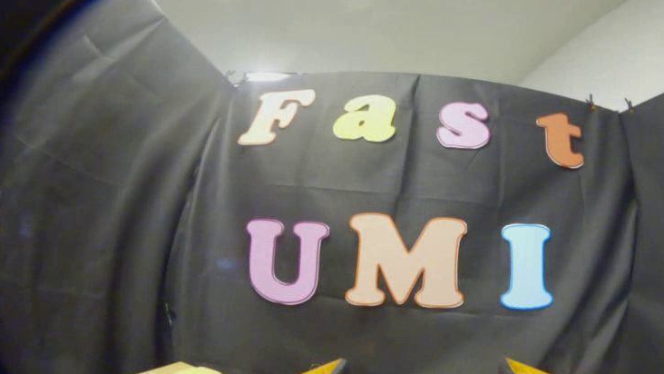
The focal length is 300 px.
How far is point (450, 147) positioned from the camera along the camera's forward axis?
1.01m

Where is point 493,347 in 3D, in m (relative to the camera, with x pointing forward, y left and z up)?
(0.663, -0.455, -0.543)

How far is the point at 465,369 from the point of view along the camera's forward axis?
0.66m

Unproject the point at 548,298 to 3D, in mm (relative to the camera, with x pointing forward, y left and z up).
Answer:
(669, -649, -376)

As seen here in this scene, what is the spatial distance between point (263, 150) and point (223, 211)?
0.32m

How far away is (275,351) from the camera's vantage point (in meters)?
0.86

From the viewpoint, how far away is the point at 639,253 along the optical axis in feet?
1.89

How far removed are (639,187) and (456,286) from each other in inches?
33.39

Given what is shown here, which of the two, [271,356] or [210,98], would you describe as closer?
[271,356]

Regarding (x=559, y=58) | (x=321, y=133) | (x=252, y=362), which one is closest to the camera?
(x=252, y=362)

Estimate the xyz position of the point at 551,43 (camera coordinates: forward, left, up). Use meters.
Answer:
(1.734, -1.585, 1.546)

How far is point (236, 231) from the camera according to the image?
1103 mm

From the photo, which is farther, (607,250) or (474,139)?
(474,139)

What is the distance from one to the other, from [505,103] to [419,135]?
1.370ft

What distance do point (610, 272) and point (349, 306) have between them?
897mm

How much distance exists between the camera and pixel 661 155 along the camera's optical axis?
1.859ft

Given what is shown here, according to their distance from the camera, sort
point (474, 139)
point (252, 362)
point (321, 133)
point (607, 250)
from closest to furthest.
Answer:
1. point (607, 250)
2. point (252, 362)
3. point (474, 139)
4. point (321, 133)

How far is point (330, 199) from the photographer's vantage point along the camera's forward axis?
41.22 inches

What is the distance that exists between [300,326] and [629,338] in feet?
3.69

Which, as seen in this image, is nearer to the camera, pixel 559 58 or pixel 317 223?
pixel 317 223

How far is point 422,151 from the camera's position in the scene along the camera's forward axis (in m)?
1.04

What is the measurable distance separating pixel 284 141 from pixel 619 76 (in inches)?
68.56

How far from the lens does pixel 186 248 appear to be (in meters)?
1.07
